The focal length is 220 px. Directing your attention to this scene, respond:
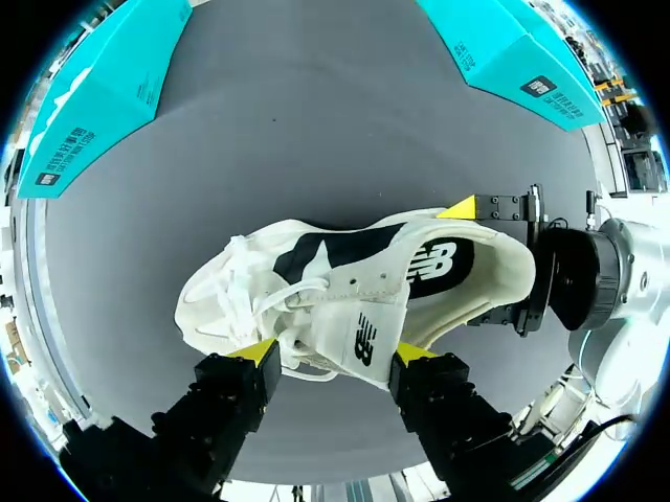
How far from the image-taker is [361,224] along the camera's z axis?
0.676ft

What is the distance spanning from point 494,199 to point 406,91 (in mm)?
158

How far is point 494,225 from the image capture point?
5.82 inches

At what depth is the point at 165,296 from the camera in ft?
0.652

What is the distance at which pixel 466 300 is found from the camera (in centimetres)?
14.8

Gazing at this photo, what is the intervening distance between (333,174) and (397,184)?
63 mm

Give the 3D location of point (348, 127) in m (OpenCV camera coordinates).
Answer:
(0.015, -0.129, 0.193)

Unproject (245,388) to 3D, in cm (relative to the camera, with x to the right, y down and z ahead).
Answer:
(-3.4, 5.1, 7.0)

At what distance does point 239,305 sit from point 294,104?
198 millimetres

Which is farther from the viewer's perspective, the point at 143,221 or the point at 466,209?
the point at 143,221

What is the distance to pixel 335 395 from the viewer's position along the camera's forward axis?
0.228 meters

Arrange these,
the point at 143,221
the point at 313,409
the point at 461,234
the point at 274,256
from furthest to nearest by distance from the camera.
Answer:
the point at 313,409 > the point at 143,221 > the point at 274,256 > the point at 461,234

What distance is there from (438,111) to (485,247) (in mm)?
168

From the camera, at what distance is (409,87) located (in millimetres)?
190

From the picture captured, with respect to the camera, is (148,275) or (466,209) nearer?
(466,209)

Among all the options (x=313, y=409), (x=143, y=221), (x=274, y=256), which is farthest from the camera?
(x=313, y=409)

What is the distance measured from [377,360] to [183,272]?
8.25 inches

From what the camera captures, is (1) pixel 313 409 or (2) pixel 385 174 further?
(1) pixel 313 409

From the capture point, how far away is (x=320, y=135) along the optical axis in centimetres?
19.3

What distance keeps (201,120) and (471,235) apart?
28.1 cm

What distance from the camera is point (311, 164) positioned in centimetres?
19.6

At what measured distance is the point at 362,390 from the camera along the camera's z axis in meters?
0.229

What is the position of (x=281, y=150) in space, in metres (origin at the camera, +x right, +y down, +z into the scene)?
(-0.050, -0.102, 0.192)
